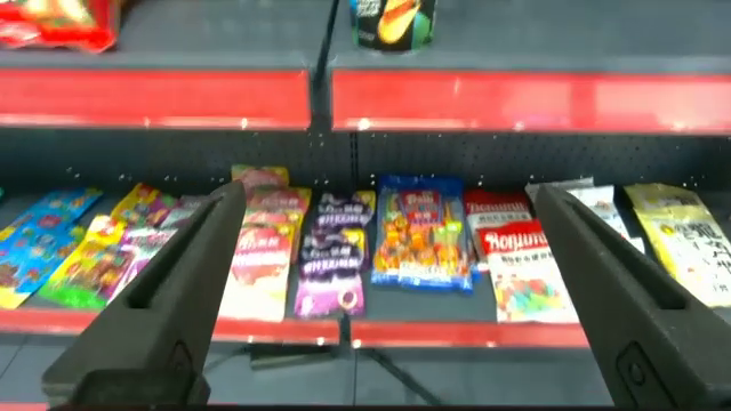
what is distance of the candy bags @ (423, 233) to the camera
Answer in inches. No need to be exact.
Approx. 25 in
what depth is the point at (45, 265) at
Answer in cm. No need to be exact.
Approx. 63 cm
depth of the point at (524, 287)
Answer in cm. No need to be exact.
Approx. 57 cm
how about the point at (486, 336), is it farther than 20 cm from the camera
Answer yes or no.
Yes
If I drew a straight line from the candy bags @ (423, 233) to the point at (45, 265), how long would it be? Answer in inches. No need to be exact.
Approx. 25 in
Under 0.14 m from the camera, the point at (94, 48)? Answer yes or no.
No
